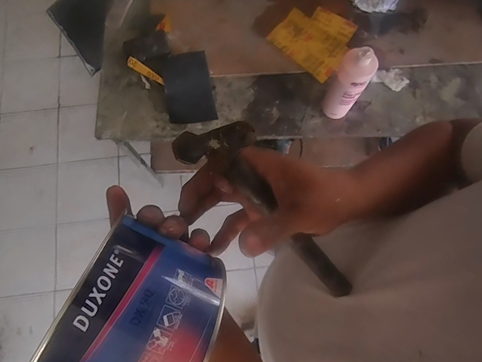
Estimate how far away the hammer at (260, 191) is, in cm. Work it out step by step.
Edge pixels: (175, 138), (351, 290)
Actual size across the view ≈ 20.8 cm
Size in pixels = √((351 - 175)² + (290 - 138)²) = 233 px
Focal length ≈ 300 px
Depth = focal length × actual size / size in pixels = 300 × 20.8 / 233 = 26.8 cm
